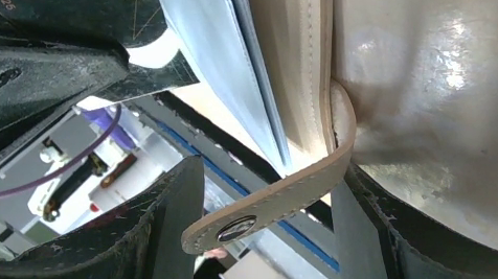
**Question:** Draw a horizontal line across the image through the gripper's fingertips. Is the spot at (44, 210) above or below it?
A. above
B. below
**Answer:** B. below

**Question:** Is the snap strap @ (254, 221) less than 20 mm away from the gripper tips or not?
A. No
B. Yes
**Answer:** A. No

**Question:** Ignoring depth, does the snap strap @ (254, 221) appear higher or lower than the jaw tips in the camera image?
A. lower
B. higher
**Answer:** A. lower

